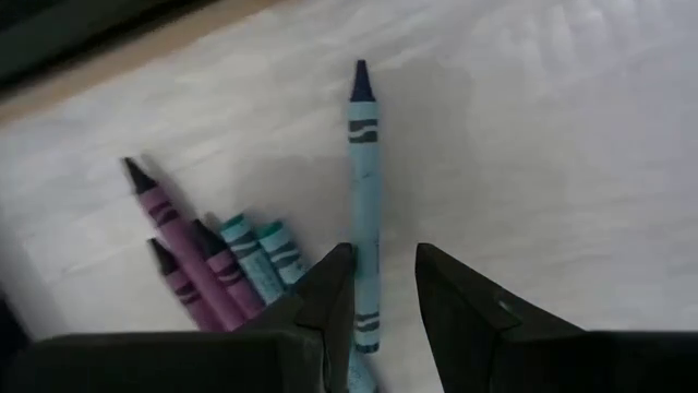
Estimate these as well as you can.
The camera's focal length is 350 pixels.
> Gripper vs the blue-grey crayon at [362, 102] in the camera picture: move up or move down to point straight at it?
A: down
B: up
B
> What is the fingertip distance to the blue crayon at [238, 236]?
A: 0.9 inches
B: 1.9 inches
B
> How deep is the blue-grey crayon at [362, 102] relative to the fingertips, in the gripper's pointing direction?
0.3 inches
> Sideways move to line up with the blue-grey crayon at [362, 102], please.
Left by 0.3 inches
